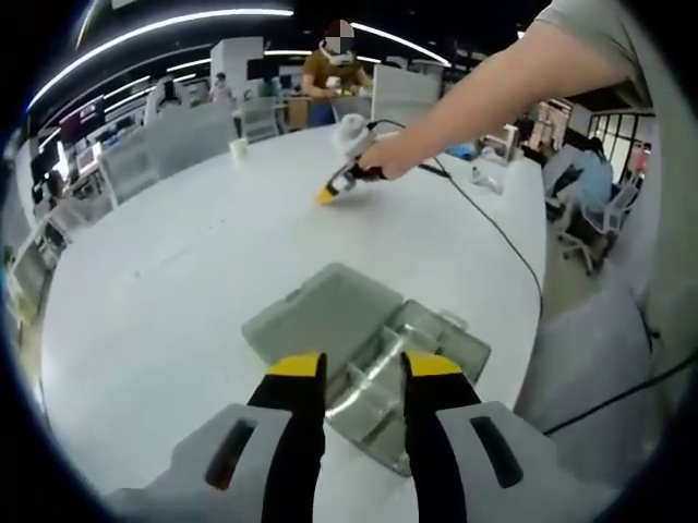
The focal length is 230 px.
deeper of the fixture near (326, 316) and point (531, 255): Point (531, 255).
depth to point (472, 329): 281 millimetres.
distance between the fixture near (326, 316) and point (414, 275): 158 millimetres.
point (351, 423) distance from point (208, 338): 208 millimetres.
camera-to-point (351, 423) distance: 190 millimetres.
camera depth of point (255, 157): 756 millimetres.
